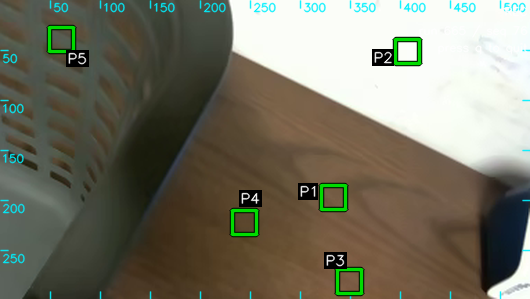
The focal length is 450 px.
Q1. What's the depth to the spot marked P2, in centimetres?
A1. 46.9

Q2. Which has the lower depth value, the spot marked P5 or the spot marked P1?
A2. spot marked P5

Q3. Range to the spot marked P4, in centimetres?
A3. 43.2

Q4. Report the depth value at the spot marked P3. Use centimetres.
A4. 43.9

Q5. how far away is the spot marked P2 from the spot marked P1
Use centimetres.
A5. 16.4

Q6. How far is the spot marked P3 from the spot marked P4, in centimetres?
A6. 11.9

